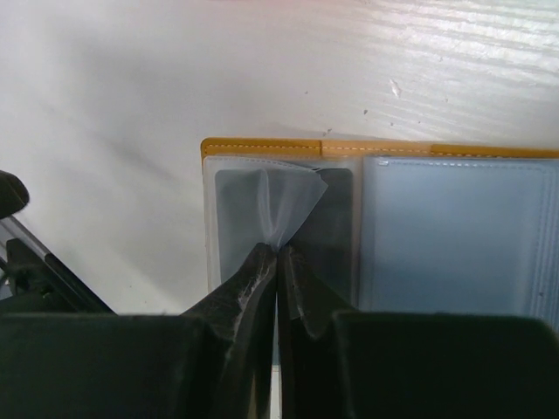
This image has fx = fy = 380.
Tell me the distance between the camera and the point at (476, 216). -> 11.8 centimetres
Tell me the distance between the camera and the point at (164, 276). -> 25.2 centimetres
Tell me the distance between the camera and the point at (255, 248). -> 13.8 centimetres
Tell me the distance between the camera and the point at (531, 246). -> 11.1 centimetres
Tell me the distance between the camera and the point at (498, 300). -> 11.8 centimetres
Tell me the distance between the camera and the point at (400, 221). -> 13.2 centimetres
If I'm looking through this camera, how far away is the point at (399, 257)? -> 13.3 centimetres
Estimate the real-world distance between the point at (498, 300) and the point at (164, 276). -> 19.8 centimetres
